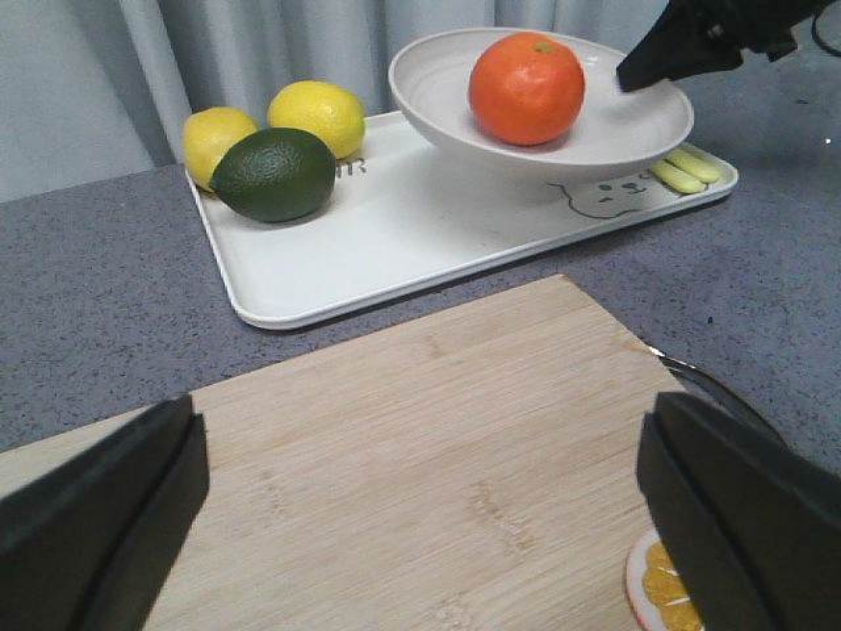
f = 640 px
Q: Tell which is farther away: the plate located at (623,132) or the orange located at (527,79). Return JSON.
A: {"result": "plate"}
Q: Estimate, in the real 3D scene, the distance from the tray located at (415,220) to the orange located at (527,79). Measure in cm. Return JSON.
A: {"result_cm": 13.0}
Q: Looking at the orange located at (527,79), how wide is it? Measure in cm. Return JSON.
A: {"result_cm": 7.2}
